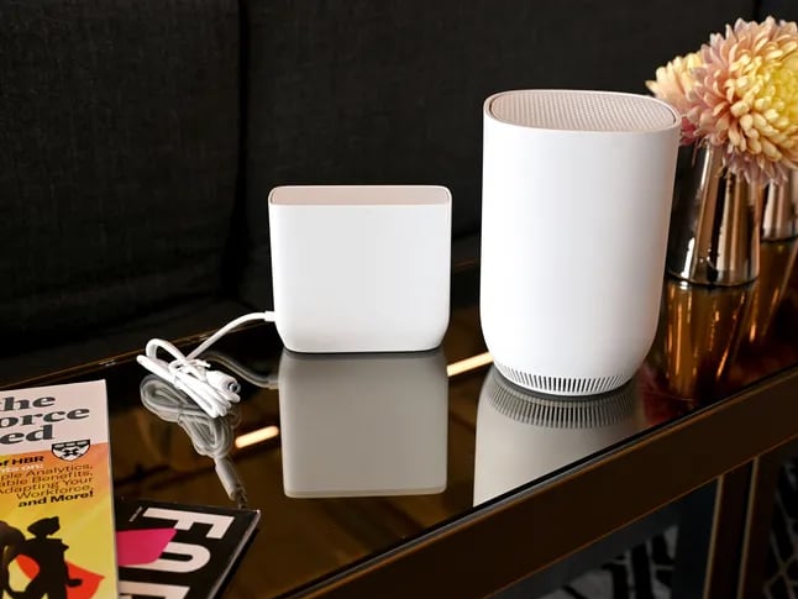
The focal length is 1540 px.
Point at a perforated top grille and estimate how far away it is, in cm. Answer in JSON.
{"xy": [581, 110], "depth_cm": 117.9}
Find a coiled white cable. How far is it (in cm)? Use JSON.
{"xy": [199, 369], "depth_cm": 122.5}
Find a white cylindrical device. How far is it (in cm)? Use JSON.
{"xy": [573, 234], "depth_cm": 115.0}
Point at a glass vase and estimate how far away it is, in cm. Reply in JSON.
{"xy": [714, 225], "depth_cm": 142.7}
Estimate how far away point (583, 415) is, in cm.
120.0
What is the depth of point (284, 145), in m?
1.612
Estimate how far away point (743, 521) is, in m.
1.538
